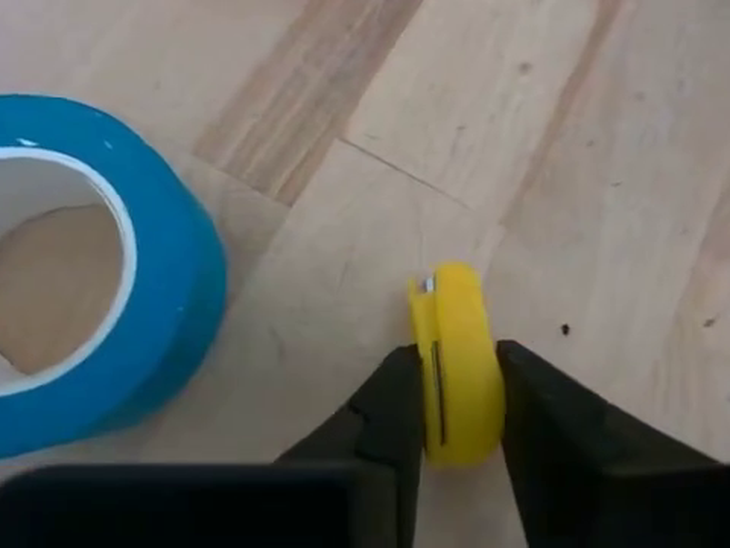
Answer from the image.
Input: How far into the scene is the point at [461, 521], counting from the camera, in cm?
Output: Approximately 10.2 cm
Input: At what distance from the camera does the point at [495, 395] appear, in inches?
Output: Approximately 3.5 in
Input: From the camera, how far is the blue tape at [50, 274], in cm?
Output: Approximately 10.9 cm
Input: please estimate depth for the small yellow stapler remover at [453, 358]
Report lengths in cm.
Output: Approximately 9.1 cm
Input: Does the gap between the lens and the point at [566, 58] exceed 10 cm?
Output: Yes
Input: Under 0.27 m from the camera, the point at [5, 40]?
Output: Yes
